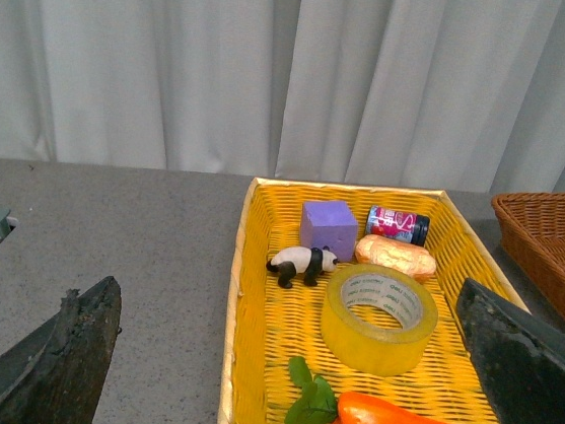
Prompt: Scanning the photo from its right edge to its left, does the centre come after or before the tape?
A) after
B) before
Response: A)

Prompt: Which side edge of the image is the tape not close to, right or left?
A) left
B) right
Response: A)

